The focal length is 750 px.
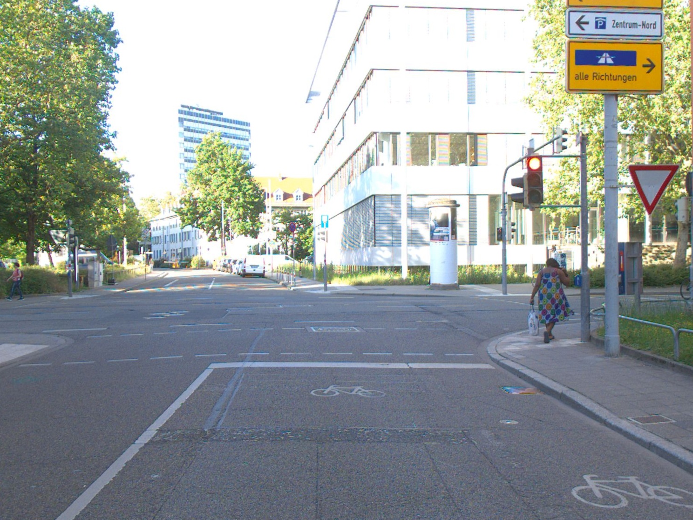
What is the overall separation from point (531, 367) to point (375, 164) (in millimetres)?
37426

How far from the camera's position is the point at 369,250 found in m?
48.5

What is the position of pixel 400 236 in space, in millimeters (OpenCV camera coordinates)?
(3377, -1435, 47275)

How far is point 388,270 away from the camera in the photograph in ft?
158

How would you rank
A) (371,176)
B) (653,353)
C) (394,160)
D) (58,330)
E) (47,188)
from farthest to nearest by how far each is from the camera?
1. (394,160)
2. (371,176)
3. (47,188)
4. (58,330)
5. (653,353)

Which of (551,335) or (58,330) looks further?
(58,330)

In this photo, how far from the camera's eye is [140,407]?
8173mm

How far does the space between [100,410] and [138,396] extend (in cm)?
68

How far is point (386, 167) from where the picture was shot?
1853 inches

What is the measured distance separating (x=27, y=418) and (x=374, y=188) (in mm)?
39871

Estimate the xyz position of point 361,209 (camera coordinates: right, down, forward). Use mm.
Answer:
(1059, -3390, 53059)

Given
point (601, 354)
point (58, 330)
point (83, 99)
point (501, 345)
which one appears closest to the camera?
point (601, 354)

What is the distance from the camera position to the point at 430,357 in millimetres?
12225

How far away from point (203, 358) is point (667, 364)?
6943 millimetres

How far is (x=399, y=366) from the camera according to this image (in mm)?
11139

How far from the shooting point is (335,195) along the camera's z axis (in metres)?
71.8

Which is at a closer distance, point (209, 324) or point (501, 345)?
point (501, 345)

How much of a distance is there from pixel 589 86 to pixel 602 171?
75.2 feet

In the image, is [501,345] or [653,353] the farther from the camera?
[501,345]

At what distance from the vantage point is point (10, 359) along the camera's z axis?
42.9 ft

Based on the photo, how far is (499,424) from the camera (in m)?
7.35

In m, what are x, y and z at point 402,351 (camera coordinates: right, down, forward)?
(0.96, 1.51, 12.99)

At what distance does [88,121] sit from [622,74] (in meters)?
27.0
